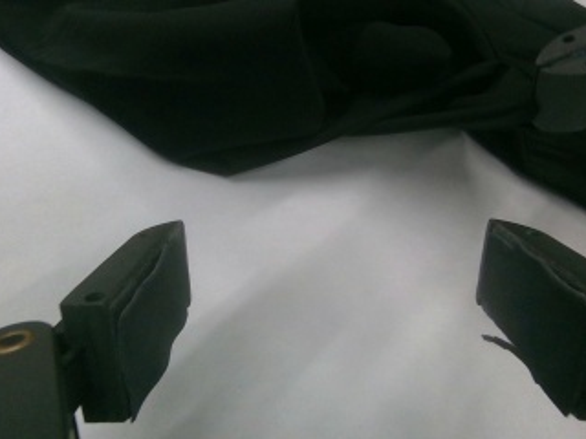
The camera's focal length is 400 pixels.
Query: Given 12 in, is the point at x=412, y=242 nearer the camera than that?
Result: Yes.
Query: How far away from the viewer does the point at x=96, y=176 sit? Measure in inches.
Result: Its depth is about 6.1 in.
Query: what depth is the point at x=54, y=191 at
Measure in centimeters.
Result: That's 14.8 cm.
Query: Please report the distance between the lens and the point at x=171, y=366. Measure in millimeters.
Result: Estimated at 122 mm.
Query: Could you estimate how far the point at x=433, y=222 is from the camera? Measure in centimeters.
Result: It's about 17.2 cm away.
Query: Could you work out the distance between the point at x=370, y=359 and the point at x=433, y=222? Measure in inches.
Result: ~2.7 in
